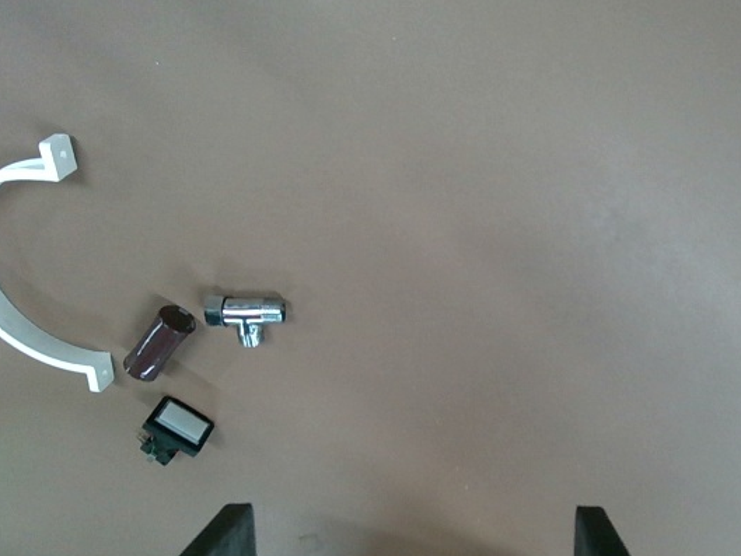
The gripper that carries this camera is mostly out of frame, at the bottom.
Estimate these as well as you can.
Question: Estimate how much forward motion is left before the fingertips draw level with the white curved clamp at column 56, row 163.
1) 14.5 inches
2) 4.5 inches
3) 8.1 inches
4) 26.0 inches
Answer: 3)

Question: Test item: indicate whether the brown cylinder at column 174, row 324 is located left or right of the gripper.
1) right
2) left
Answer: 2)

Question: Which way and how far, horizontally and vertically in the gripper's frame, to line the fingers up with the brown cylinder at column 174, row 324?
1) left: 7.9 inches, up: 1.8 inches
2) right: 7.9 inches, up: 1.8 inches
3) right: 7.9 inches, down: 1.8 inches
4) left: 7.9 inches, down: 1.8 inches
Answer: 1)

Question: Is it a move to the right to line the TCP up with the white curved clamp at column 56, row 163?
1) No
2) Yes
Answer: 1)

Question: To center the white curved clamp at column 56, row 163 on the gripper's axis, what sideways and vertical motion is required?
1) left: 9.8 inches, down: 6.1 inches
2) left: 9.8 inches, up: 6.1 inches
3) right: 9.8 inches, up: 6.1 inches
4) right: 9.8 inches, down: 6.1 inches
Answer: 2)

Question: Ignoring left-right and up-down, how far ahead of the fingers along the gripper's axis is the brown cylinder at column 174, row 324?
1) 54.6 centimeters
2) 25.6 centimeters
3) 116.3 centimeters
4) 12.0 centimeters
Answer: 2)

